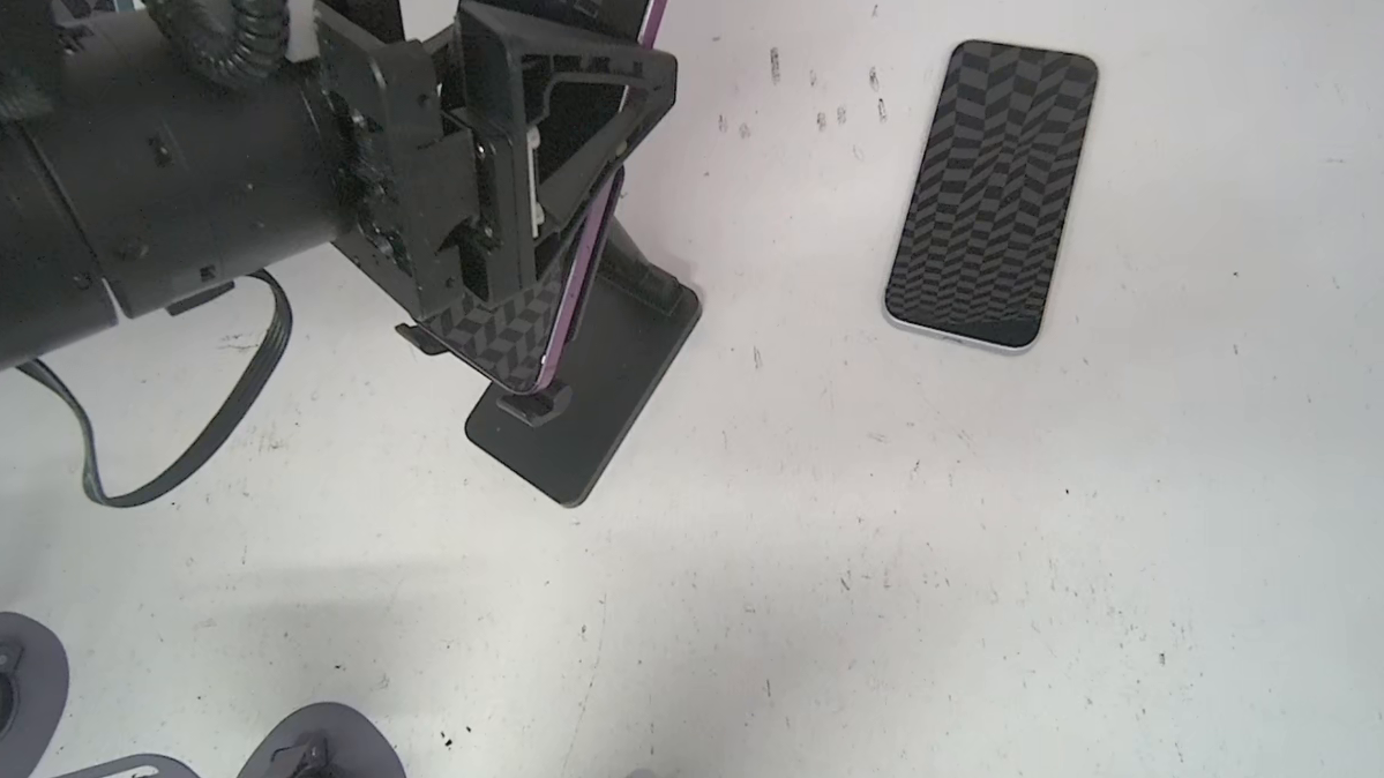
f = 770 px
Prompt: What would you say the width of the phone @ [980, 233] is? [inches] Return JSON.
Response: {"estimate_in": 2.7}

